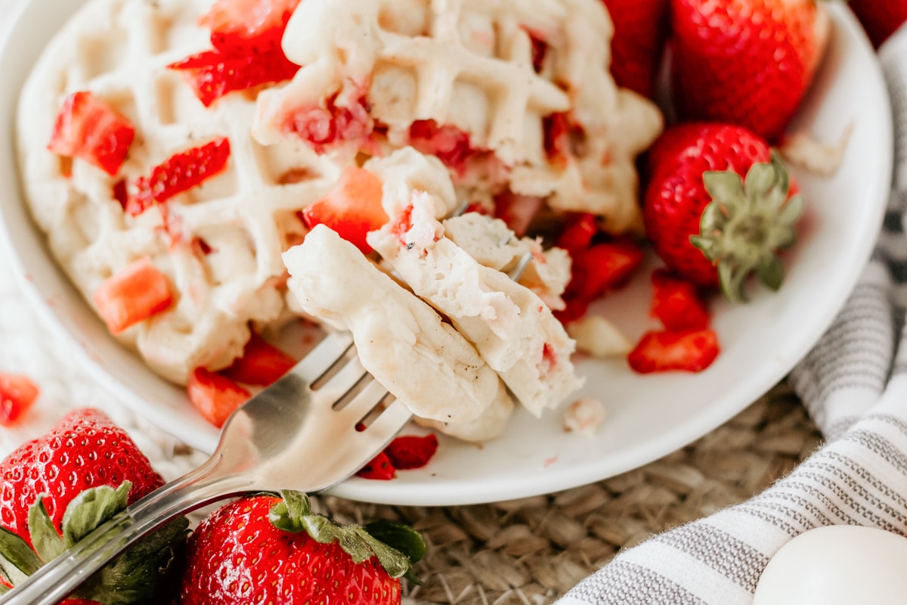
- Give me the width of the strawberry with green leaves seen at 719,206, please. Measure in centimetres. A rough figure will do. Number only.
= 4
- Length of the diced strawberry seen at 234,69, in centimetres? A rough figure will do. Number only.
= 3
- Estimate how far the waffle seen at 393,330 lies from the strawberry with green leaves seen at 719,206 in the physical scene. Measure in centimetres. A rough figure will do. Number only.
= 10
